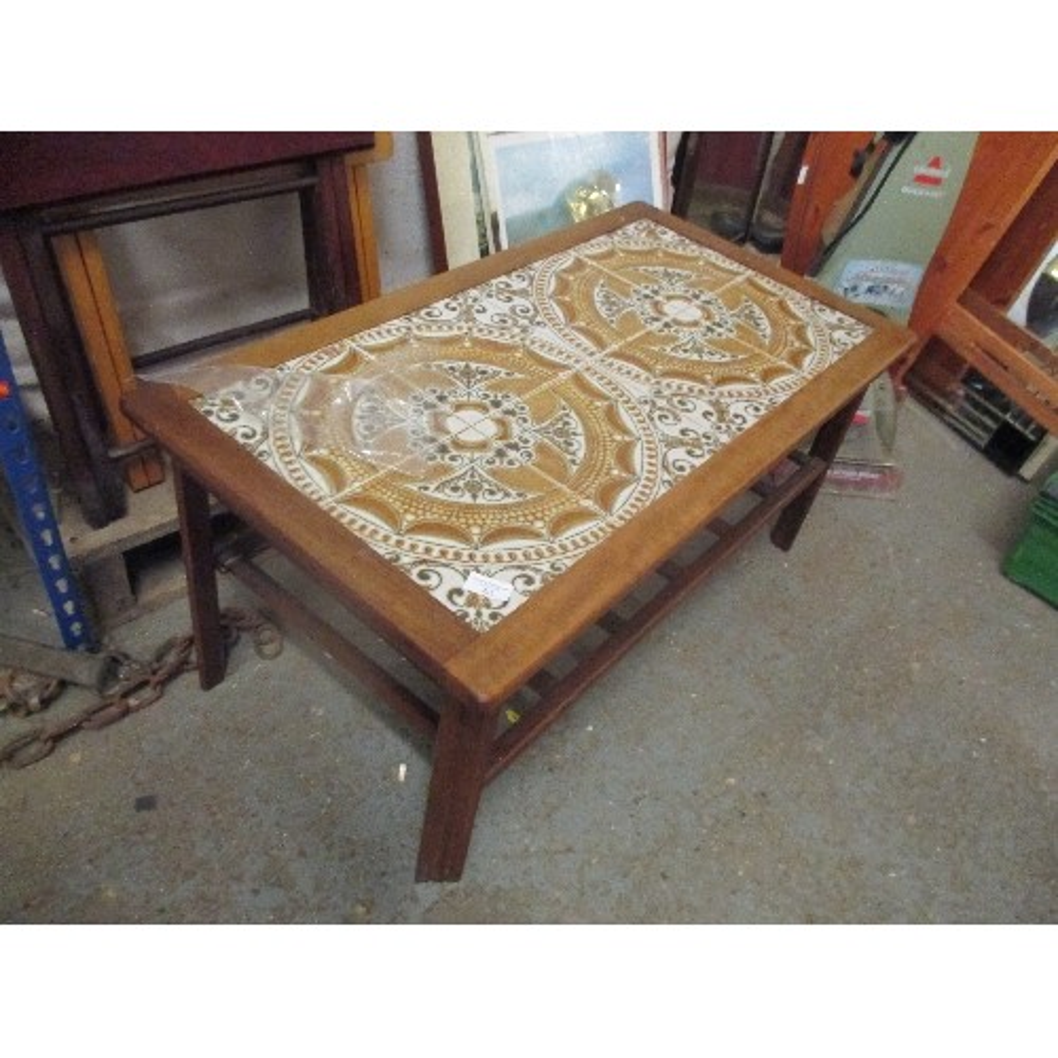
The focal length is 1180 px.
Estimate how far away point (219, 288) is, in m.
1.689
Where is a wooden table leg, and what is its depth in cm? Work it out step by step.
Pixel: (199, 576)
Endpoints: (174, 462), (214, 686)
Size in the image = sqrt((214 - 174)**2 + (686 - 462)**2) = 228 px
Actual size ~ 26.5 cm
Distance = focal length * actual size / size in the image = 1180 * 26.5 / 228 = 137.1 cm
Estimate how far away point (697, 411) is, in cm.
130.3
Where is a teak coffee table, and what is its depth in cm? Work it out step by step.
Pixel: (519, 470)
Endpoints: (195, 604), (881, 318)
Size in the image = sqrt((881 - 195)**2 + (604 - 318)**2) = 743 px
Actual size ~ 79.0 cm
Distance = focal length * actual size / size in the image = 1180 * 79.0 / 743 = 125.5 cm
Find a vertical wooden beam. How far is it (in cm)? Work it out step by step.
Pixel: (104, 343)
Endpoints: (73, 235), (147, 487)
Size in the image = sqrt((147 - 73)**2 + (487 - 235)**2) = 263 px
Actual size ~ 31.1 cm
Distance = focal length * actual size / size in the image = 1180 * 31.1 / 263 = 139.5 cm
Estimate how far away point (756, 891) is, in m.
1.394
